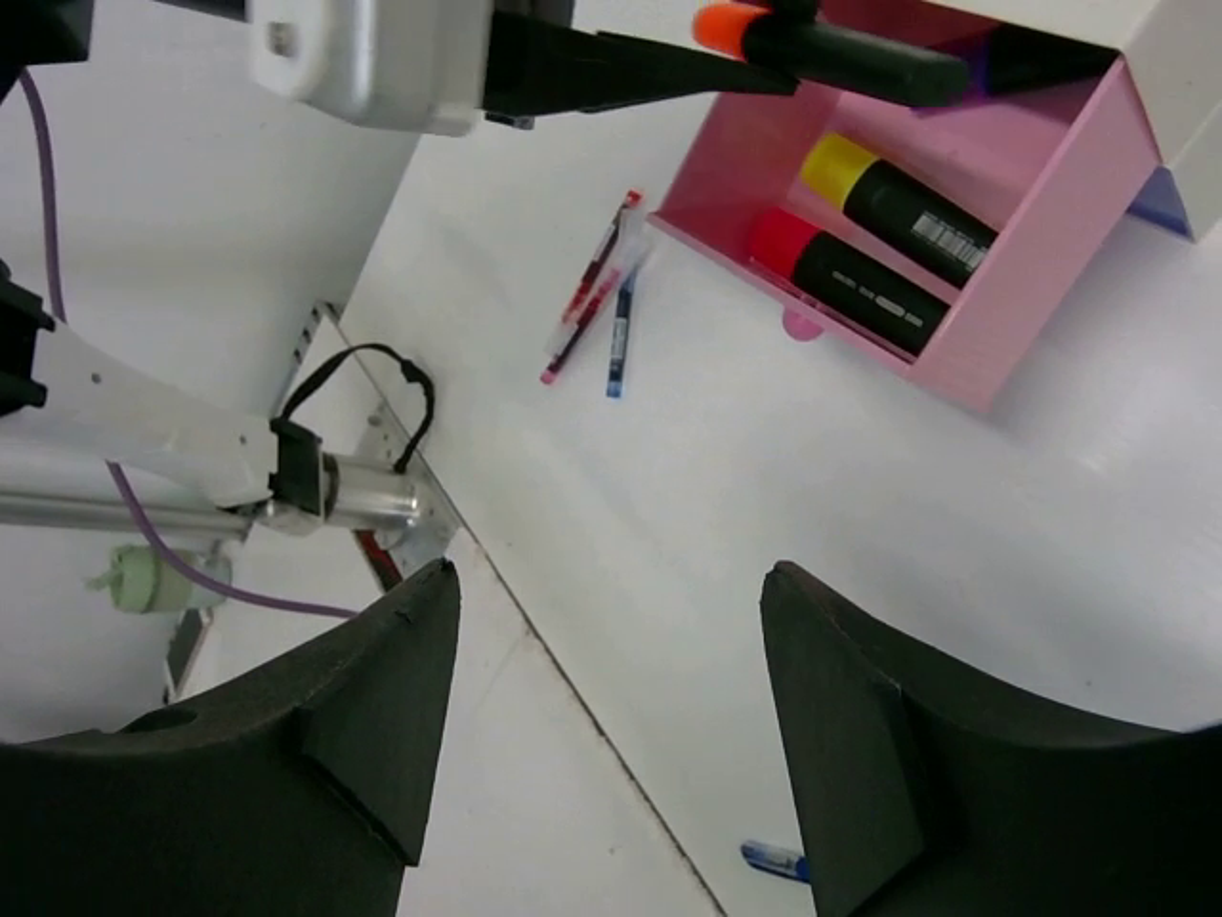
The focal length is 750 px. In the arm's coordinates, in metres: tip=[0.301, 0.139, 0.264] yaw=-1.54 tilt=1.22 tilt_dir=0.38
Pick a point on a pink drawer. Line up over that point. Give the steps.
Pink drawer: pixel (1051, 163)
Where the gripper would land: (1023, 608)
Gap right in the picture ~ 0.065 m
Gap up in the picture ~ 0.125 m
Picture right, in the arm's axes = (cos(yaw), sin(yaw)) = (cos(-1.54), sin(-1.54)) = (0.031, -1.000)
Picture up, in the arm's axes = (-sin(yaw), cos(yaw)) = (1.000, 0.031)
Move = gap right * picture right + gap up * picture up = 0.065 * (0.031, -1.000) + 0.125 * (1.000, 0.031) = (0.127, -0.061) m
Target = tip + move = (0.301, 0.139) + (0.127, -0.061) = (0.428, 0.078) m
Distance to move = sqrt(0.127**2 + (-0.061)**2) = 0.141 m
Lined up already (within 0.02 m)? 0.141 >= 0.02, so no
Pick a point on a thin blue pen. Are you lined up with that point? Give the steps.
Thin blue pen: pixel (631, 285)
Where the gripper would land: (1023, 608)
Gap right in the picture ~ -0.237 m
Gap up in the picture ~ 0.243 m
Picture right, in the arm's axes = (cos(yaw), sin(yaw)) = (cos(-1.54), sin(-1.54)) = (0.031, -1.000)
Picture up, in the arm's axes = (-sin(yaw), cos(yaw)) = (1.000, 0.031)
Move = gap right * picture right + gap up * picture up = -0.237 * (0.031, -1.000) + 0.243 * (1.000, 0.031) = (0.236, 0.245) m
Target = tip + move = (0.301, 0.139) + (0.236, 0.245) = (0.537, 0.384) m
Distance to move = sqrt(0.236**2 + 0.245**2) = 0.340 m
Lined up (within 0.02 m)? 0.340 >= 0.02, so no
